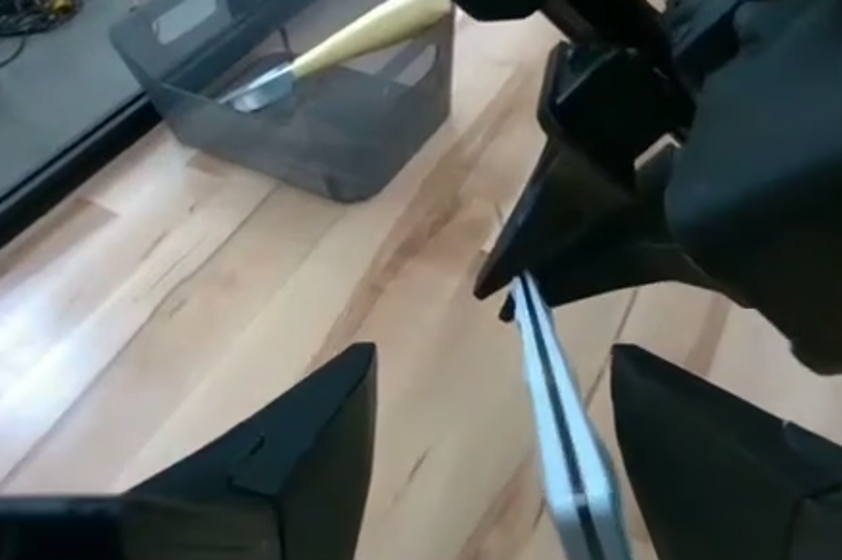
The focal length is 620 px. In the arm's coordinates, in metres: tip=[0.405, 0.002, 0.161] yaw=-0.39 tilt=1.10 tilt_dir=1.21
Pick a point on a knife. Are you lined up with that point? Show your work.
Knife: at (559, 438)
Going straight down, the gripper lands: below the picture
Gap right in the picture ≈ 0.009 m
Gap up in the picture ≈ -0.015 m, ignoring height (the point only appears above the landing spot because of the viewpoint)
Picture right, in the arm's axes = (cos(yaw), sin(yaw)) = (cos(-0.39), sin(-0.39)) = (0.925, -0.380)
Picture up, in the arm's axes = (-sin(yaw), cos(yaw)) = (0.380, 0.925)
Move = gap right · picture right + gap up · picture up = 0.009 · (0.925, -0.380) + (-0.015) · (0.380, 0.925) = (0.003, -0.017) m
Target = tip + move = (0.405, 0.002) + (0.003, -0.017) = (0.408, -0.015) m
Distance to move = √(0.003² + (-0.017)²) = 0.017 m
Lined up (within 0.02 m)? 0.017 < 0.02, so yes
